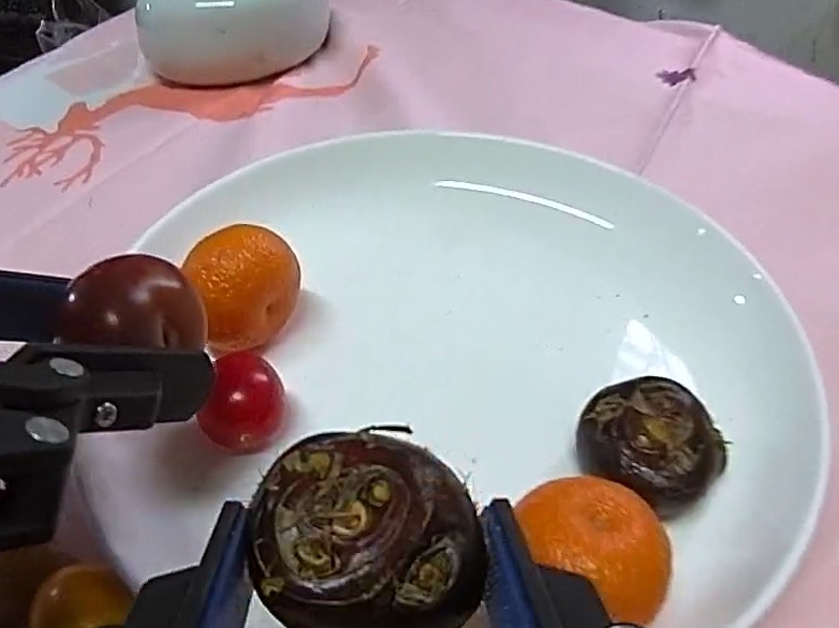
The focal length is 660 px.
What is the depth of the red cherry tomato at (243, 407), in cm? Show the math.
Actual span ~ 3.1 cm
Edges: (228, 452), (261, 358)
Apparent span = sqrt((261 - 228)**2 + (452 - 358)**2) = 100 px
Distance = focal length * actual span / apparent span = 660 * 3.1 / 100 = 20.5 cm
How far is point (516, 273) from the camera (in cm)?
26.5
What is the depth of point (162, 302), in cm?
15.6
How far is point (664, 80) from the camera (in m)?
0.383
